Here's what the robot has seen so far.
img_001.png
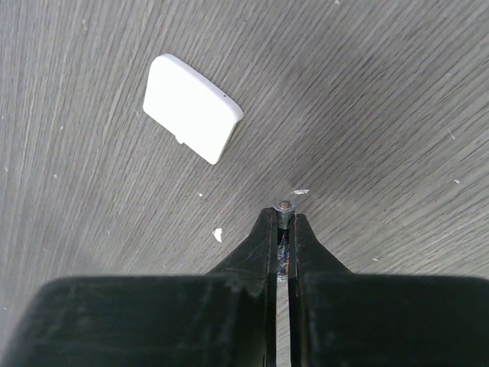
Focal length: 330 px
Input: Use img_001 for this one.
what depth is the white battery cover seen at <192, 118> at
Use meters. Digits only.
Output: 0.16
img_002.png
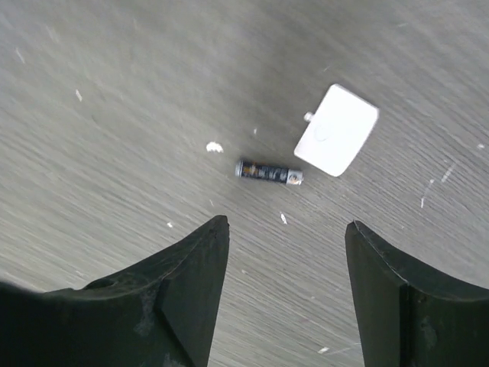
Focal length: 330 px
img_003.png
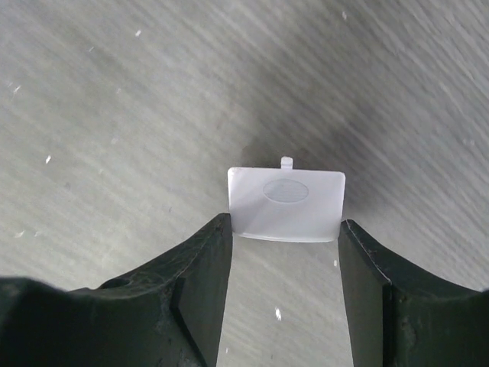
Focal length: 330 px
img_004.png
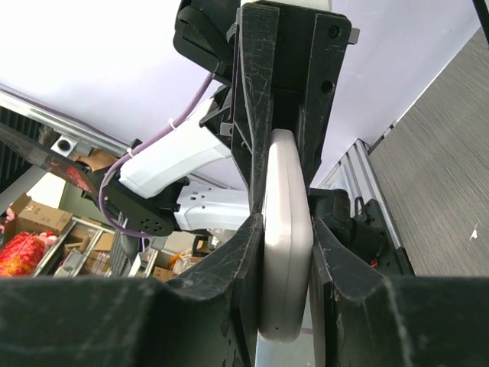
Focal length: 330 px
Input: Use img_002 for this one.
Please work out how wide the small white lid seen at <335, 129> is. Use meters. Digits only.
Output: 0.04
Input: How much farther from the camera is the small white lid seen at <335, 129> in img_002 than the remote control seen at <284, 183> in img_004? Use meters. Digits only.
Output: 0.06
